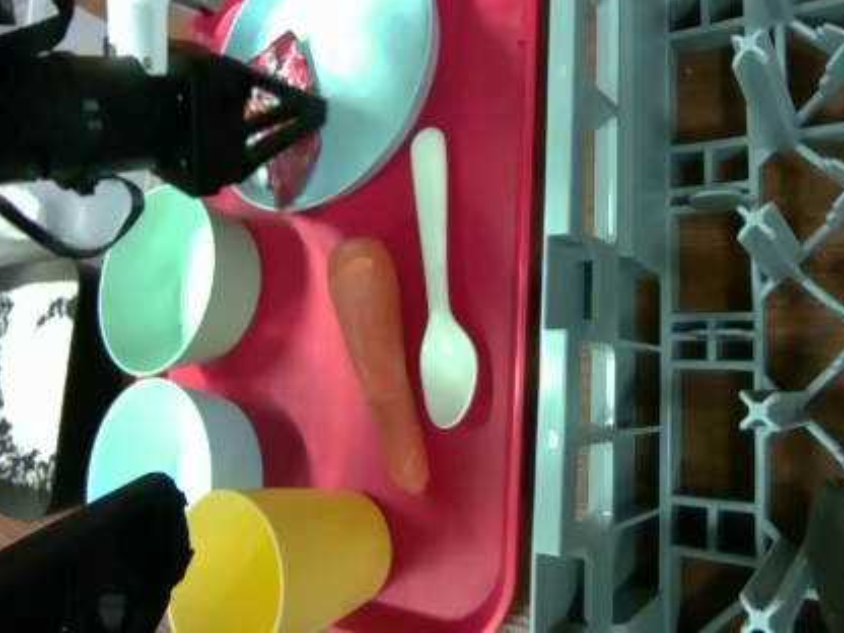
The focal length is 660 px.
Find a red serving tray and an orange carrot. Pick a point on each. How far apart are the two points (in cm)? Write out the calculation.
Red serving tray: pixel (287, 376), depth ≈ 39.0 cm
Orange carrot: pixel (364, 274), depth ≈ 33.1 cm
Gap across the image ≈ 8.4 cm
Depth gap = 39.0 - 33.1 = 5.9 cm
Total distance = sqrt(gap across the image^2 + depth gap^2) = sqrt(8.4^2 + 5.9^2) = 10.3 cm
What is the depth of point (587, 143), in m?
0.228
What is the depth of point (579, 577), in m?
0.207
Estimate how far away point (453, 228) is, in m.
0.343
